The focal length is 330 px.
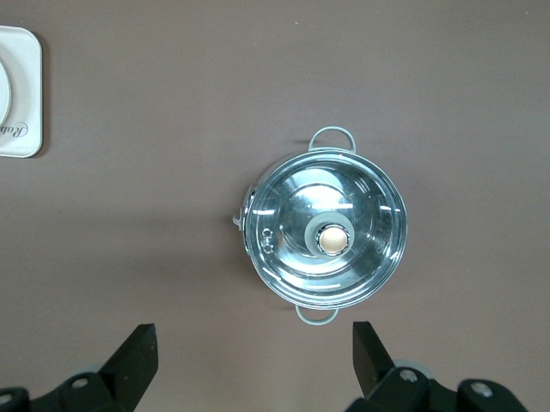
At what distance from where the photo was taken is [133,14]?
576mm

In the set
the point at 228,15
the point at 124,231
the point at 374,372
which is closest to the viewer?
the point at 374,372

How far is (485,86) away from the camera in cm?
60.5

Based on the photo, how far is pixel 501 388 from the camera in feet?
0.310

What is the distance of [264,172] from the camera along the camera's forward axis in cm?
61.0

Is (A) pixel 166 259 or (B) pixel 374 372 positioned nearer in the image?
(B) pixel 374 372

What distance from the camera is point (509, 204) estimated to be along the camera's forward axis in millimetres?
632

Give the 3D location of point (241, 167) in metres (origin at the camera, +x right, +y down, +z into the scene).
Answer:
(-0.066, -0.073, 0.612)

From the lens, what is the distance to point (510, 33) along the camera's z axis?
1.954 feet

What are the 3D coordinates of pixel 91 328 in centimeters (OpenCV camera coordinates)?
(-36.0, 23.5, 63.9)

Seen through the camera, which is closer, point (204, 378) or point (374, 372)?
point (374, 372)

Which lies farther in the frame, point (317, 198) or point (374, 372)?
point (317, 198)

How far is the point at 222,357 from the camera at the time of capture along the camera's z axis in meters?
0.653

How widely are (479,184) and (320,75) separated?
0.362 meters

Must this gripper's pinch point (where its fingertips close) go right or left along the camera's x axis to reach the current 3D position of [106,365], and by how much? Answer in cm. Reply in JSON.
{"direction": "left", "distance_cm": 4.9}

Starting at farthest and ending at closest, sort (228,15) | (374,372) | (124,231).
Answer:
(124,231), (228,15), (374,372)

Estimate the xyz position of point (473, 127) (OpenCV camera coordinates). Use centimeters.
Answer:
(36.4, -14.9, 61.3)

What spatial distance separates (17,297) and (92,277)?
0.487 feet

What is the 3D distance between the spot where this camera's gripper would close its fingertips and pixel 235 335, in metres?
0.525

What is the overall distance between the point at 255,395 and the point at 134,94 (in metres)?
0.622

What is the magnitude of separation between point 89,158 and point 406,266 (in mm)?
626

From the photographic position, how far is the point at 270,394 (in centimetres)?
66.4

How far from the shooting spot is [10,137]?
23.27 inches

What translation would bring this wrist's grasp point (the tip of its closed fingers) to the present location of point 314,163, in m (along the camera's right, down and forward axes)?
(0.066, -0.126, 0.337)

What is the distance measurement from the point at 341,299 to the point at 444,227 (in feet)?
0.887

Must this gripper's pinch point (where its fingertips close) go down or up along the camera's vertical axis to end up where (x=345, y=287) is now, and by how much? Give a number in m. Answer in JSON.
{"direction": "down", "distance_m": 0.069}

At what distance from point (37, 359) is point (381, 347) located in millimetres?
766
